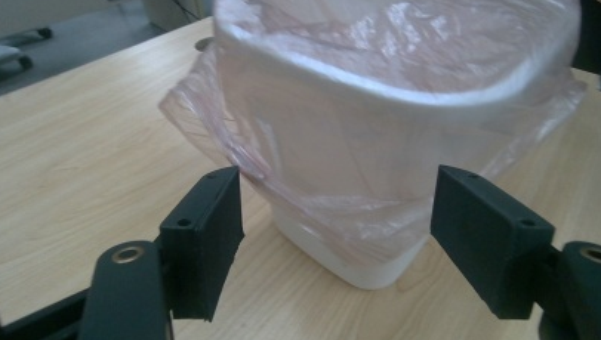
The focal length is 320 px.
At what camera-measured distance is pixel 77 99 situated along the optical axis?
0.37 metres

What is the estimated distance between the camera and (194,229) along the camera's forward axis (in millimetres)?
68

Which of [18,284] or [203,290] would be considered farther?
[18,284]

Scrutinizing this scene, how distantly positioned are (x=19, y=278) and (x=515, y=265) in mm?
290

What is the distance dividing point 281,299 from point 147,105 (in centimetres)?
27.0

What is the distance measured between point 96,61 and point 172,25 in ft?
5.08

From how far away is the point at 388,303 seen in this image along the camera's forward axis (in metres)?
0.20

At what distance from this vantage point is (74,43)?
1772 mm

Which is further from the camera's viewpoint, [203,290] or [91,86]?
[91,86]

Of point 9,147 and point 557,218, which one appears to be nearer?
point 557,218

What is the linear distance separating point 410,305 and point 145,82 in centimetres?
37.6

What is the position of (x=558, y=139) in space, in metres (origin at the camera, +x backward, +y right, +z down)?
(-0.309, 0.253, -0.030)

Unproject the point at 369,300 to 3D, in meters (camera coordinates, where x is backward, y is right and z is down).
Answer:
(-0.206, 0.044, 0.084)

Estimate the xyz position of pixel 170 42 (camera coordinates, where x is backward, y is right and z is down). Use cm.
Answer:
(-46.7, -18.9, -18.6)

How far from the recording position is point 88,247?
0.779ft

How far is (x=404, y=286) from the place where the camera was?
0.695 feet

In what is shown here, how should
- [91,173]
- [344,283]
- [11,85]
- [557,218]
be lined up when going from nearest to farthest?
[344,283] → [557,218] → [91,173] → [11,85]

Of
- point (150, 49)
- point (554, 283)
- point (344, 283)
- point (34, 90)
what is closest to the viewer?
point (554, 283)

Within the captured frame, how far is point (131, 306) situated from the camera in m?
0.05

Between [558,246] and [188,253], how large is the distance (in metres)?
0.27

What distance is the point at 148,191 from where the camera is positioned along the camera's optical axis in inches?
10.78

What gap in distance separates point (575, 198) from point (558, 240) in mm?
52

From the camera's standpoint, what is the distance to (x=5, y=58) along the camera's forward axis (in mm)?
1516
